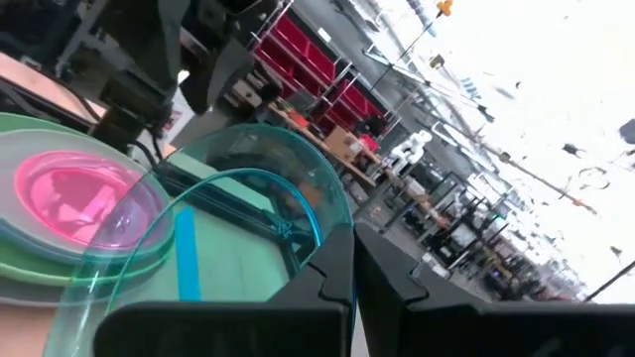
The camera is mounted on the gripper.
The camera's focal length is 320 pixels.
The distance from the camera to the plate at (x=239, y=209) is 0.14 metres.
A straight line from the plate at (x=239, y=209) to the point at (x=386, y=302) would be 0.09 metres long.
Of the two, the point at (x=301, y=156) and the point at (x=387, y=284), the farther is the point at (x=301, y=156).
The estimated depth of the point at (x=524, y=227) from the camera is 4.62 metres.
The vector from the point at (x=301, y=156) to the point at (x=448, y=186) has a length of 5.13 metres.
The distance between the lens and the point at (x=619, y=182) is 3.79 metres.
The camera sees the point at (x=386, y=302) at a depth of 0.07 metres.
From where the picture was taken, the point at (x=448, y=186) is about 4.87 metres away.
